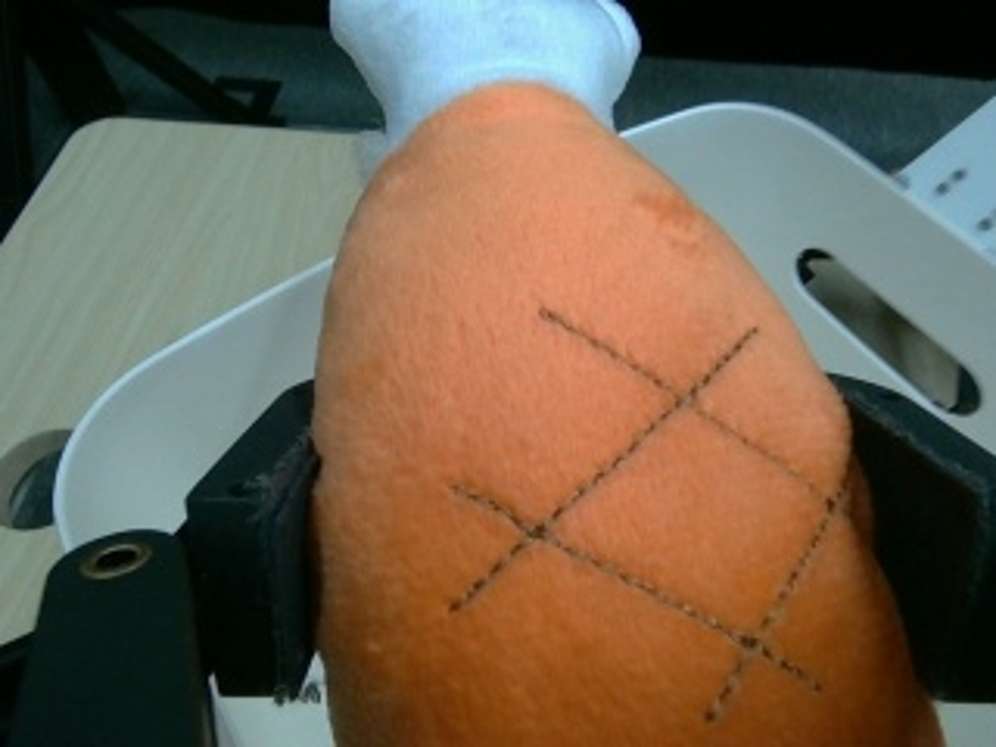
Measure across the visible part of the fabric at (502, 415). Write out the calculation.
Actual span: about 6.1 cm
Edge pixels: (315, 415), (845, 415)
Span in the image = 845 - 315 = 530 px
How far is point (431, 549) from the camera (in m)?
0.07
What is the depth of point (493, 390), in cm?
6.7
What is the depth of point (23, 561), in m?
0.29
